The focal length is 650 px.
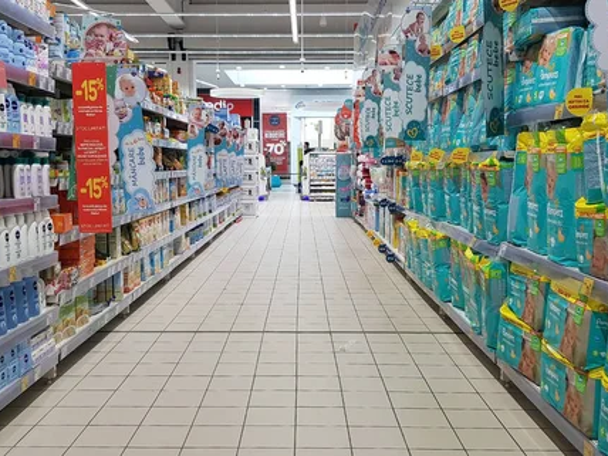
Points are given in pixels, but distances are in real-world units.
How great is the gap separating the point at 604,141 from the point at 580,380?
1.01 metres

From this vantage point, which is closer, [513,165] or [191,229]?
[513,165]

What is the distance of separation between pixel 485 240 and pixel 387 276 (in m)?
3.72

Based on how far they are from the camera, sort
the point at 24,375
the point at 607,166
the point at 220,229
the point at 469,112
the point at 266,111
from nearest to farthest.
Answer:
the point at 607,166
the point at 24,375
the point at 469,112
the point at 220,229
the point at 266,111

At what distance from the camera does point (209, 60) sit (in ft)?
73.2

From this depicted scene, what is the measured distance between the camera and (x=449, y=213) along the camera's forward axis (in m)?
5.23

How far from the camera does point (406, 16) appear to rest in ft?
21.7

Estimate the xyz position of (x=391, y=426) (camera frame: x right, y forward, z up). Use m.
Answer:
(0.45, 3.36, -1.02)

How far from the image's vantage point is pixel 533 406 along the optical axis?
11.9 ft

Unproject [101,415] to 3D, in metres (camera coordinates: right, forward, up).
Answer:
(-1.09, 3.54, -1.01)

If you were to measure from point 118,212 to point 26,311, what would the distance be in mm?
1848

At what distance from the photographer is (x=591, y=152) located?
2.69 metres

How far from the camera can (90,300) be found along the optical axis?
211 inches

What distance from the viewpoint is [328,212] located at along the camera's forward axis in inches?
696

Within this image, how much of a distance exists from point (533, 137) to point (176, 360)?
2.75 m

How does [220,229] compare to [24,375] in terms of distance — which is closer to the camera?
[24,375]

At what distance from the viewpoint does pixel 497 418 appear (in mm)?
3474

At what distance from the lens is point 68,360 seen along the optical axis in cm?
457

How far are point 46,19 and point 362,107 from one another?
6.67 metres

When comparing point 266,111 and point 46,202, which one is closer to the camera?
point 46,202

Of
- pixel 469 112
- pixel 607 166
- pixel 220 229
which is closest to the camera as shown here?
pixel 607 166

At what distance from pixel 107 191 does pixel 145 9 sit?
13719 mm

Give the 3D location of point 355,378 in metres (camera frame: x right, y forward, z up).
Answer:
(0.33, 4.13, -0.95)
